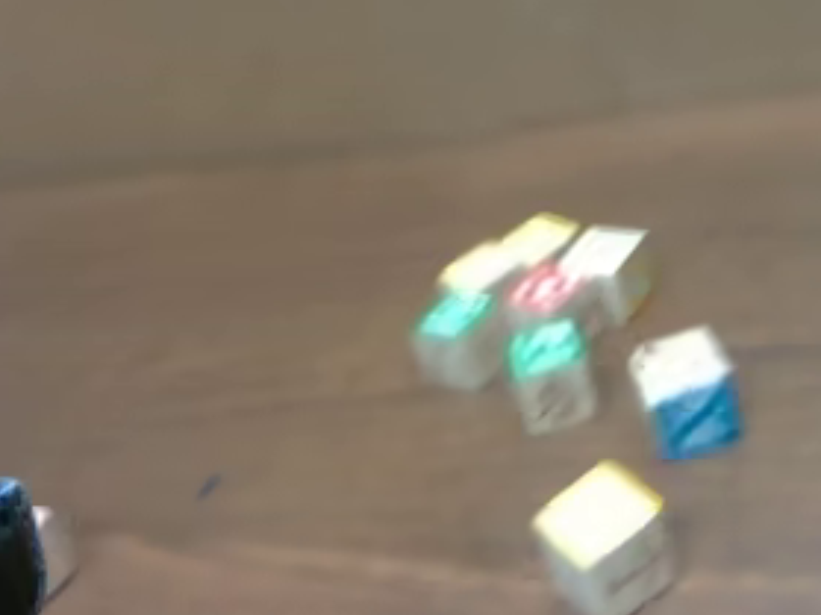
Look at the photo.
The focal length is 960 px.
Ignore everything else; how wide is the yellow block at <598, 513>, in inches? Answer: Somewhere near 1.3 inches.
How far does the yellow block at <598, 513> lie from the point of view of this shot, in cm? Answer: The yellow block at <598, 513> sits about 29.5 centimetres away.
